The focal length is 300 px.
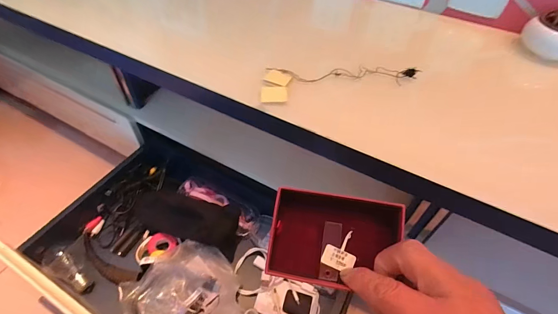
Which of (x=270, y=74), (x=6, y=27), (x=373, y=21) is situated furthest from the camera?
(x=6, y=27)

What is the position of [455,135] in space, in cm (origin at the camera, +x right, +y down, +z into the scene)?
(36.4, -4.4, 62.0)

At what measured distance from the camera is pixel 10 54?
0.738 m

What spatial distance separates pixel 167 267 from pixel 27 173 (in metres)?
0.595

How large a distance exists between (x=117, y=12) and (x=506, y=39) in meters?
0.915

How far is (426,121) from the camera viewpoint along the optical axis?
1.968 feet

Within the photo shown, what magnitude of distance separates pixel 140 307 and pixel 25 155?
0.710m

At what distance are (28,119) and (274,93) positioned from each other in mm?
959

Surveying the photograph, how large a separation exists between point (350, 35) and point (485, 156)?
15.39 inches

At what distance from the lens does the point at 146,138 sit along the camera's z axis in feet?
2.088

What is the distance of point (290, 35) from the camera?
0.715 metres

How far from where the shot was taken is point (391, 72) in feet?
1.360

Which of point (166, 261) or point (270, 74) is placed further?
point (166, 261)

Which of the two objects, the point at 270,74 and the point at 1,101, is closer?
the point at 270,74

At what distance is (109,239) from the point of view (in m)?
0.562

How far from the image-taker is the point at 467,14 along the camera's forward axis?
1.729 ft

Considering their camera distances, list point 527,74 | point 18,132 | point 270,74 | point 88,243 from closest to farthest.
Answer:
point 270,74, point 527,74, point 88,243, point 18,132

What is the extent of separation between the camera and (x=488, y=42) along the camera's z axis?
1.694ft

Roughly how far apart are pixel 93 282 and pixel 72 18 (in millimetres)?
700

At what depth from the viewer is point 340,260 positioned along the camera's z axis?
9.37 inches

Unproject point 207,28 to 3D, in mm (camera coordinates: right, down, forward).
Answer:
(-192, -344, 800)

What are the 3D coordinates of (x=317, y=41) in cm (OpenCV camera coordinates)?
(8.9, -26.8, 69.6)

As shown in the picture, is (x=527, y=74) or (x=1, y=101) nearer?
(x=527, y=74)
